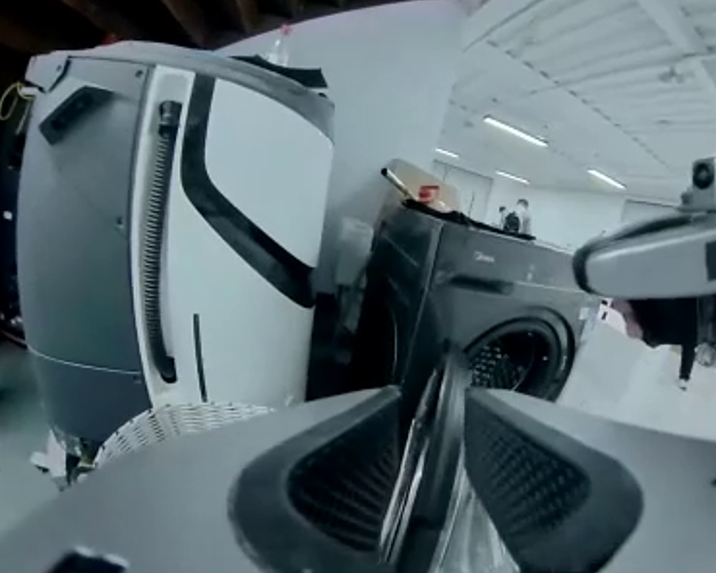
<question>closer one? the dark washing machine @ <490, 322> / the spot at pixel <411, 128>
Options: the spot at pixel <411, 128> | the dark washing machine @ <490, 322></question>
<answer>the dark washing machine @ <490, 322></answer>
